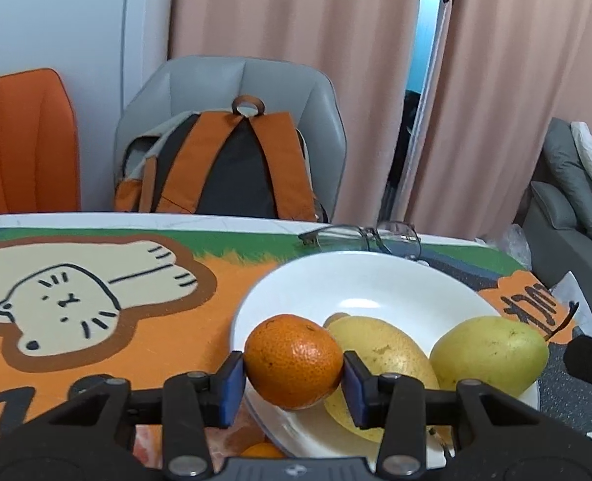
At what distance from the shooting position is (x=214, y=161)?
0.610 meters

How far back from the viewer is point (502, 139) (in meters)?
1.525

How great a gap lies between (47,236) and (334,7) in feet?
4.287

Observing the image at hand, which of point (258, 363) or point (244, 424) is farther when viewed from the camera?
point (244, 424)

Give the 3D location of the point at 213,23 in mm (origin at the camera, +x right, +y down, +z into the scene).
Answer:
(-300, -808, 1153)

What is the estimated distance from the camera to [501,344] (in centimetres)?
18.2

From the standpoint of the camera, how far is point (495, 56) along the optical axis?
1.292m

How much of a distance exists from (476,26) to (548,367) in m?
1.509

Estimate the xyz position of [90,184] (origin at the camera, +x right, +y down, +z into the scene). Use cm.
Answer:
(-57.0, -16.8, 89.3)

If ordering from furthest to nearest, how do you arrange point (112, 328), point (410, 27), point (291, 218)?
point (410, 27) > point (291, 218) > point (112, 328)

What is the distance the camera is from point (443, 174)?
157.9 cm

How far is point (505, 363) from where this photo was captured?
0.176 metres

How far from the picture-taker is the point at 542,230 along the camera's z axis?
158.2cm

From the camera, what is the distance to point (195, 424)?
7.2cm

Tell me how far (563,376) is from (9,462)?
372 millimetres

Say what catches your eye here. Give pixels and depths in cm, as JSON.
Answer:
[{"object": "white plate", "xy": [361, 283], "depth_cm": 28.5}, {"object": "green pear", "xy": [489, 354], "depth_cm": 18.1}, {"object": "orange tangerine", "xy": [294, 367], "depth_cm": 12.6}, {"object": "yellow pear", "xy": [389, 352], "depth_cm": 17.3}, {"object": "orange chair", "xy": [0, 142], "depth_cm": 67.6}, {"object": "orange backpack", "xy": [225, 166], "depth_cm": 61.0}]

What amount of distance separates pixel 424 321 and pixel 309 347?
0.566ft

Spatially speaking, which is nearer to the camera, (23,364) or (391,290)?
(23,364)
